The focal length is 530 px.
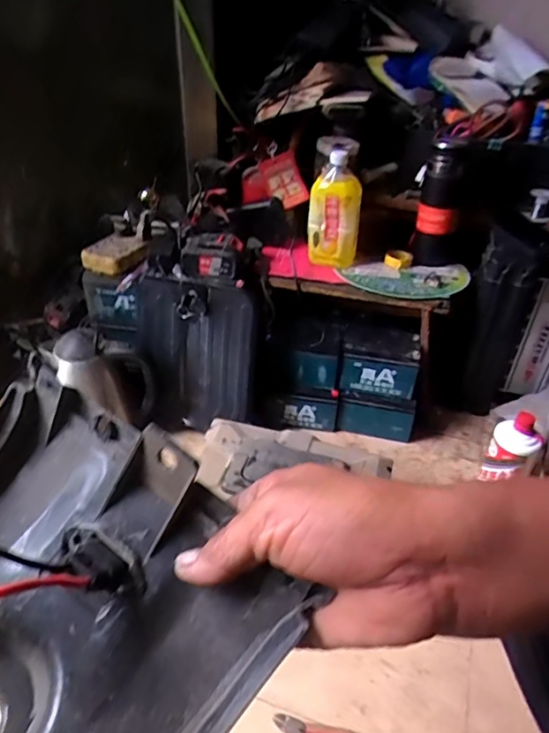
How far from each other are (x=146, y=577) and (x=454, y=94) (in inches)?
46.27

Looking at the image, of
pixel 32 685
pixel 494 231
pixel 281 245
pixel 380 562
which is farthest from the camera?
pixel 281 245

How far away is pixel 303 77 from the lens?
41.23 inches

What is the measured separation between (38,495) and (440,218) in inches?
38.85

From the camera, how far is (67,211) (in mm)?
1258

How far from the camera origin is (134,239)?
1045 mm

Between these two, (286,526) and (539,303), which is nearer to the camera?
(286,526)

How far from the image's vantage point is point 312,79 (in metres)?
1.044

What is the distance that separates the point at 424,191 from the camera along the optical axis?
3.686ft

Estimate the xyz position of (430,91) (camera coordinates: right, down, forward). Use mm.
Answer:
(331, -585, 1135)

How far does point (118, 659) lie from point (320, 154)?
0.983m

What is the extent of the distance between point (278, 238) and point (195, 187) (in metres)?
0.223

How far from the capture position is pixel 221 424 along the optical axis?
3.147 ft

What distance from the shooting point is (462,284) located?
3.562 ft

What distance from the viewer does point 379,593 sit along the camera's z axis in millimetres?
229

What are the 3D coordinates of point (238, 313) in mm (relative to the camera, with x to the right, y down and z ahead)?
(-64, -95, 951)

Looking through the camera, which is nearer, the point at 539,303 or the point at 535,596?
the point at 535,596

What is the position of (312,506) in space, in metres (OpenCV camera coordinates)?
(0.017, 0.061, 0.231)

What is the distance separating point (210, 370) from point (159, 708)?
76.6 cm

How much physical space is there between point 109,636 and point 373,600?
13.8 cm

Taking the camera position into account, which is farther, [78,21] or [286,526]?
[78,21]

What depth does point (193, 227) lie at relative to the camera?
1.057 meters

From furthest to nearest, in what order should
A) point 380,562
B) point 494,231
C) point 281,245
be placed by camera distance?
point 281,245 → point 494,231 → point 380,562
